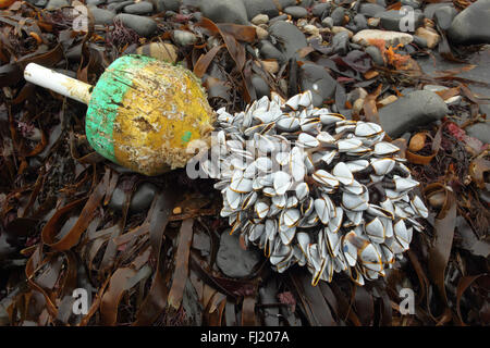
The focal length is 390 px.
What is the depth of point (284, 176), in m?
0.466
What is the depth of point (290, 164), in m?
0.467
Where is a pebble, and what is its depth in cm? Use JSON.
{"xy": [412, 112], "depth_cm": 65.3}
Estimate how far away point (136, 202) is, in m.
0.614
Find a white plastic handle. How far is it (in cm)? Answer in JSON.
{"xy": [58, 83], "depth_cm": 61.3}
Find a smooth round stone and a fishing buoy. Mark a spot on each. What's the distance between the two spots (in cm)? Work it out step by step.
Smooth round stone: pixel (235, 257), depth ≈ 56.5 cm
Fishing buoy: pixel (137, 111), depth ≈ 53.4 cm
Difference in the image plane ≈ 24.5 cm
Depth difference = 56.5 - 53.4 = 3.1 cm
Total distance = √(difference in the image plane² + depth difference²) = √(24.5² + 3.1²) = 24.7 cm
